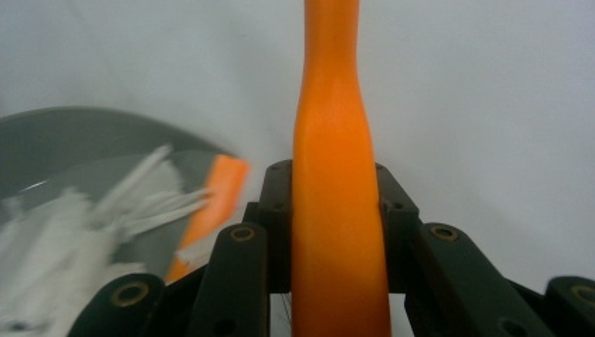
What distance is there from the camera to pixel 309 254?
7.4cm

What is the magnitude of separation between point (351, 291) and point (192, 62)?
0.565 ft

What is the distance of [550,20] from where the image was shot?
160 mm

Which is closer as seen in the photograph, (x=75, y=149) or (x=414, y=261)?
(x=414, y=261)

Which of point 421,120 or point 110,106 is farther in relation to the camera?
point 110,106

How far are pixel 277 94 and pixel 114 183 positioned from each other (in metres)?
0.103

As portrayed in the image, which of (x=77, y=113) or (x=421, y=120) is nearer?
(x=421, y=120)

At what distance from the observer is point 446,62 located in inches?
6.35

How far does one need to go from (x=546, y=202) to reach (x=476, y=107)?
5.3 cm

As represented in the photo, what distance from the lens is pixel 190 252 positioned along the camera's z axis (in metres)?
0.148

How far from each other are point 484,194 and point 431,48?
0.274ft

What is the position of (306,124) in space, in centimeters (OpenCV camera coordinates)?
(0.3, -1.3, 9.0)

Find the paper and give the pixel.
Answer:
(56, 246)

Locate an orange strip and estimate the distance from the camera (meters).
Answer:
(211, 204), 0.153 meters

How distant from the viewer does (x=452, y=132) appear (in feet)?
0.484

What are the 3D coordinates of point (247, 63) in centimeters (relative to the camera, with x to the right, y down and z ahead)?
(-3.0, -6.2, 18.3)

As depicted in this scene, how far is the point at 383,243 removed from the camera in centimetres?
7.7

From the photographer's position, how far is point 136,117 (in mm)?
183

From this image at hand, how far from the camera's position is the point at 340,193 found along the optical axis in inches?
3.13
